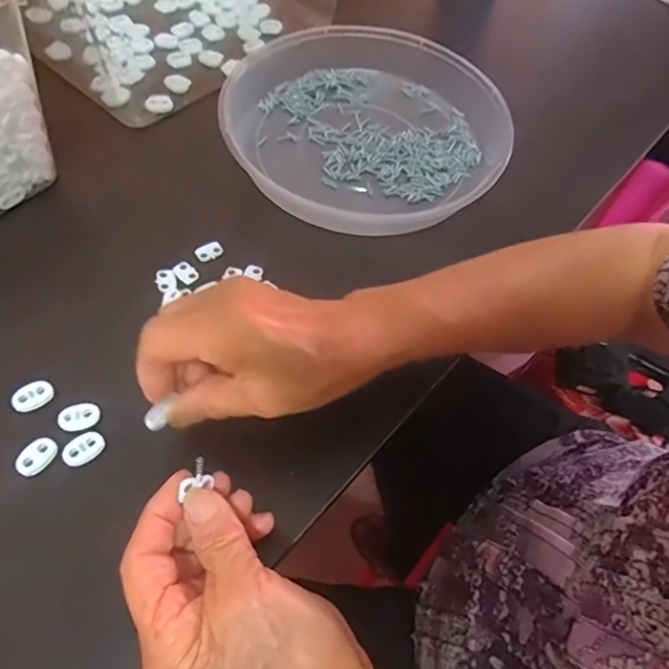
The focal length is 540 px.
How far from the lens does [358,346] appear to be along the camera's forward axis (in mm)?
268

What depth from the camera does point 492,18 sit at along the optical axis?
752 mm

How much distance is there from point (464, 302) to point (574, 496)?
172 mm

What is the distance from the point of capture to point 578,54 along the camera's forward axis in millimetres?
748

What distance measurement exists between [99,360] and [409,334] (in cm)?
27.2

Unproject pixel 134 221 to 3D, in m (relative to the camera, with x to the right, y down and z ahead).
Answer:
(-0.166, -0.094, 0.450)

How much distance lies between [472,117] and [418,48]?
84 millimetres

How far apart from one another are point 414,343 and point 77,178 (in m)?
0.324

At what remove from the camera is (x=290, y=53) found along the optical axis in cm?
50.4

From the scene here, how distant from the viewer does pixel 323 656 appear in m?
0.223

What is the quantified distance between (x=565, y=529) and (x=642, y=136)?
0.712 m

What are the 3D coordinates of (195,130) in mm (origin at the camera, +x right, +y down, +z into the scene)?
(-119, -175, 465)

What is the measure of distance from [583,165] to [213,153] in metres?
0.688

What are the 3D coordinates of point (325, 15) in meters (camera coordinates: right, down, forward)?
(-0.010, -0.335, 0.571)

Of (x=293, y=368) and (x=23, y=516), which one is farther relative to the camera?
(x=23, y=516)

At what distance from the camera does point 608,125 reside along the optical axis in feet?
2.707

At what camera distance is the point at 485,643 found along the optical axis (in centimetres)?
32.4

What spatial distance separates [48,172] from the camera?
415 mm

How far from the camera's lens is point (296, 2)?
589 mm

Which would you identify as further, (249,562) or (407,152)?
(407,152)

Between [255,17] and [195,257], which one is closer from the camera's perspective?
[195,257]

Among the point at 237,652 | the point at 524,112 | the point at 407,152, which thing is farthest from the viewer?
the point at 524,112

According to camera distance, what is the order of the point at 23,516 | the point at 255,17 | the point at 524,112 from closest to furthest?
the point at 23,516
the point at 255,17
the point at 524,112
